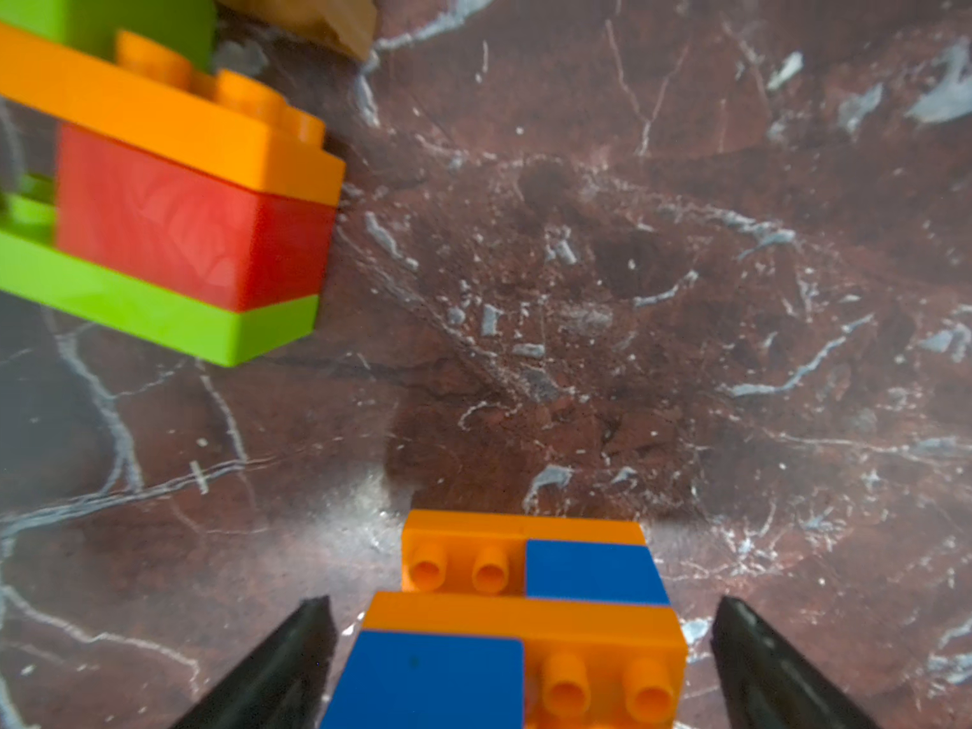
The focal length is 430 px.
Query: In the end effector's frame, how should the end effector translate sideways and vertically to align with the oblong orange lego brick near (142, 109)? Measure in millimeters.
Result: left 59, up 92
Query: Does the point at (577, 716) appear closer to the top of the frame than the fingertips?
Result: no
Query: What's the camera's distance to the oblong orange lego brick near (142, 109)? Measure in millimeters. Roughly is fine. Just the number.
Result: 66
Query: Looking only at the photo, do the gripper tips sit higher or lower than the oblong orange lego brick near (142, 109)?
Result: lower
